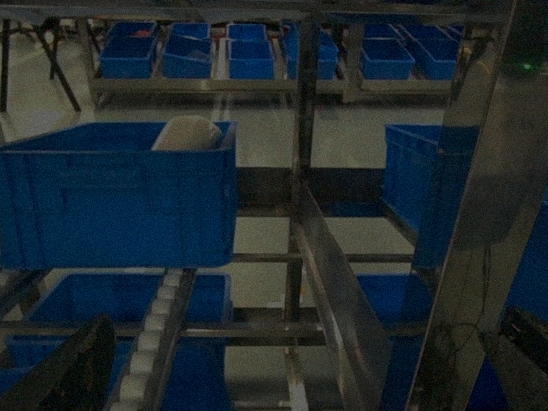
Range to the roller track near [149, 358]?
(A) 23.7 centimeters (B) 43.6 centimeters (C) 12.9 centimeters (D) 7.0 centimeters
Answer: (B)
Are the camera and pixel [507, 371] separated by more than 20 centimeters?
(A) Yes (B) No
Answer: (B)
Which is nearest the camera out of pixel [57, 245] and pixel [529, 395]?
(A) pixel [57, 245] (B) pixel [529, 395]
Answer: (B)
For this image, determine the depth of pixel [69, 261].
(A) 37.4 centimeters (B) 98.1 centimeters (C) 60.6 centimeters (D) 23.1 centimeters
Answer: (C)
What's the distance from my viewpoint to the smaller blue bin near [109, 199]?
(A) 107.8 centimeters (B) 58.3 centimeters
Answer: (B)
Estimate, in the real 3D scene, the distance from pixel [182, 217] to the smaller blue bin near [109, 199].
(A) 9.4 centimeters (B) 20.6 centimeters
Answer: (A)
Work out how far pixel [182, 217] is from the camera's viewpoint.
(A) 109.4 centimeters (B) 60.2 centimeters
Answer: (B)
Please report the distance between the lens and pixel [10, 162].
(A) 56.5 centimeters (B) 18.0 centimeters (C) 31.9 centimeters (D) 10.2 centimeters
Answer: (A)
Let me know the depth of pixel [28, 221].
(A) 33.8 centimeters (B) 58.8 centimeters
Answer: (B)
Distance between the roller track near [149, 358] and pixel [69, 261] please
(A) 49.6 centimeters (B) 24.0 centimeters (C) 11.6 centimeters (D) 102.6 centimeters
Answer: (B)
